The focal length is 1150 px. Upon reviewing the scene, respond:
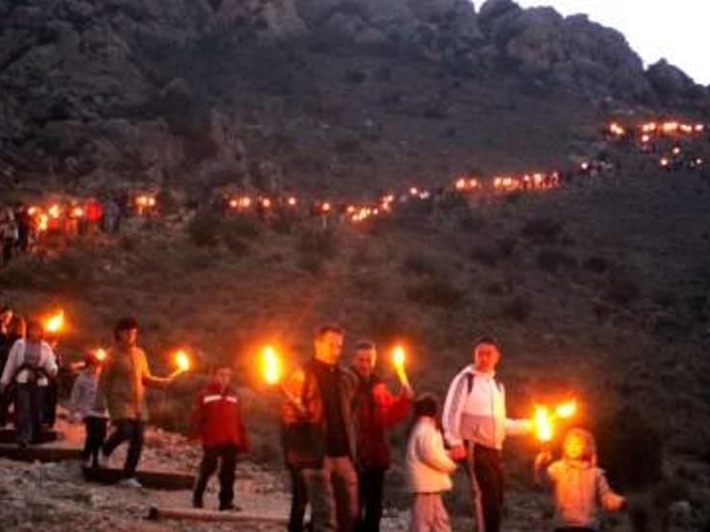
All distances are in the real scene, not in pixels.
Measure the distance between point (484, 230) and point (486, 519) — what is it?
1891 inches

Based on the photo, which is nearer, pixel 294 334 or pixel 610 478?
pixel 610 478

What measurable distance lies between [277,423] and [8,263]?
1376 centimetres

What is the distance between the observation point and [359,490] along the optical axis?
403 inches

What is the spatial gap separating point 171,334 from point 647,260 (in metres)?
30.8

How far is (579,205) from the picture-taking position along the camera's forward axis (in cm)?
6527

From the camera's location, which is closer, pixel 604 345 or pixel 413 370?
pixel 413 370

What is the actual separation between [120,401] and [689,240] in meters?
49.2

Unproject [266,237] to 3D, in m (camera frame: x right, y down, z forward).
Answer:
(-3.57, -1.16, 46.74)

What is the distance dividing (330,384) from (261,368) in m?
18.1

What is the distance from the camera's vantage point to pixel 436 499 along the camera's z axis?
946 centimetres

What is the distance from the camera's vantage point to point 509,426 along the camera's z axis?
1029 centimetres

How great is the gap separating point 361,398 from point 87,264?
1067 inches

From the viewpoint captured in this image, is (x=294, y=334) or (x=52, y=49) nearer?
(x=294, y=334)

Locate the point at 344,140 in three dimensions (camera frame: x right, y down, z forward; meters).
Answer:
(-0.70, -8.33, 76.45)

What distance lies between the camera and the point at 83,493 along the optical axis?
1327cm

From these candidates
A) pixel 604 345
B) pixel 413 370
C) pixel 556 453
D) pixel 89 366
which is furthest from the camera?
pixel 604 345

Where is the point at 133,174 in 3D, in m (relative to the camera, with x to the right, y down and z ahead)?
(-11.06, -4.58, 57.82)

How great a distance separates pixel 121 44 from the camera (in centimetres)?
7190

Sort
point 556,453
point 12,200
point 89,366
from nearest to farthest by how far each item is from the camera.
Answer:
point 556,453 < point 89,366 < point 12,200

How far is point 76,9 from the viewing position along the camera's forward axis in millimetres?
74068

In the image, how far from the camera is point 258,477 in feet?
57.9

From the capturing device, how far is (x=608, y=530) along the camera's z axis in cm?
1757
